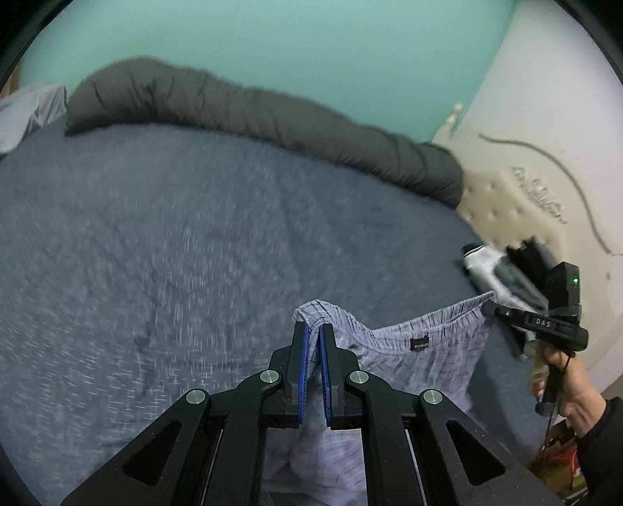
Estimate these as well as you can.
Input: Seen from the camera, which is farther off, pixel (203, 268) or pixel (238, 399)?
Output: pixel (203, 268)
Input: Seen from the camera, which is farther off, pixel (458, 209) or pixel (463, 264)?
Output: pixel (458, 209)
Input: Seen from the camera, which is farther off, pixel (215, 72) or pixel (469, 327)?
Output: pixel (215, 72)
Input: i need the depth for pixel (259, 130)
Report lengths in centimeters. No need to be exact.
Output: 68 cm
